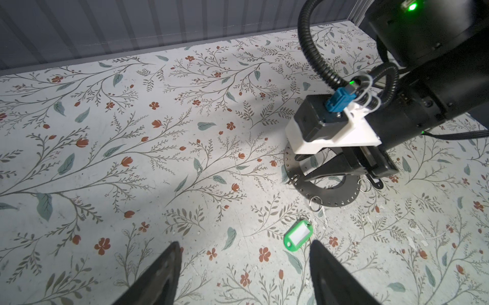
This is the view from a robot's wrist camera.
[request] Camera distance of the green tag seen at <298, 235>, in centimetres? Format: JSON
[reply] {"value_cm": 24.1}
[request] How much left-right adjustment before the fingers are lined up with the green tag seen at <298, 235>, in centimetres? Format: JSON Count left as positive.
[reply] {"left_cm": -7.8}
